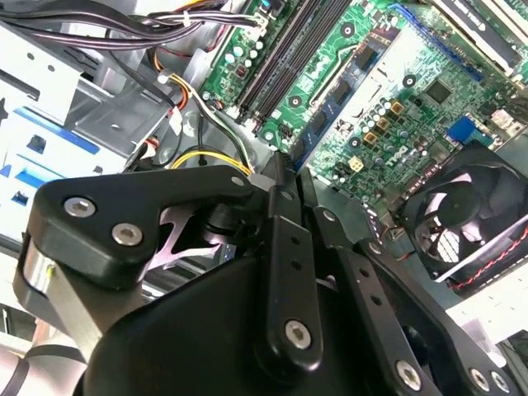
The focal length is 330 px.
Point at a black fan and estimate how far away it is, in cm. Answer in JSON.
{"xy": [475, 198], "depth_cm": 24.5}
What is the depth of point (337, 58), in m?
0.29
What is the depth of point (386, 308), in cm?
8.2
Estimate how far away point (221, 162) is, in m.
0.36
